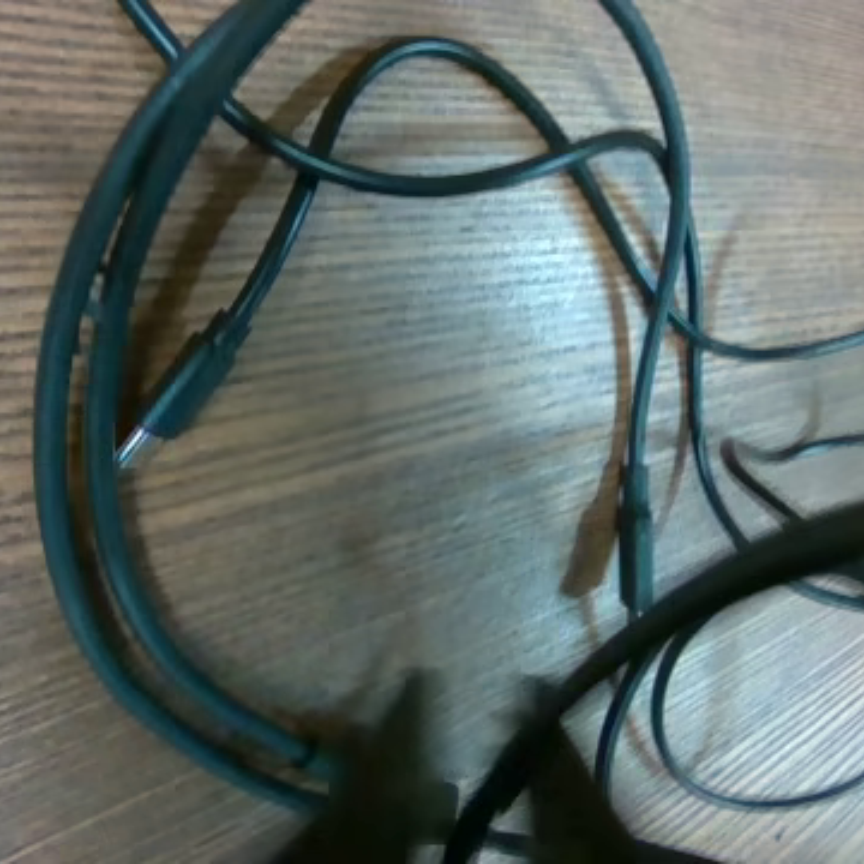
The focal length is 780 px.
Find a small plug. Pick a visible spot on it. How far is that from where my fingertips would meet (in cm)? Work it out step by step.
Where the fingertips would meet: at (476, 709), depth ~ 9.5 cm
Small plug: at (198, 373), depth ~ 12.0 cm
Forward = object depth - fingertip depth = 12.0 - 9.5 = 2.5 cm
Right of the fingertips ~ -4.3 cm
Down from the fingertips ~ -4.3 cm
Straight-line distance = sqrt(forward**2 + right**2 + down**2) = sqrt(2.5**2 + (-4.3)**2 + (-4.3)**2) = 6.6 cm
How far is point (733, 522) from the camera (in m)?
0.228
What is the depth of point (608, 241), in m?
0.174
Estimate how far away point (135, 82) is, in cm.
11.0
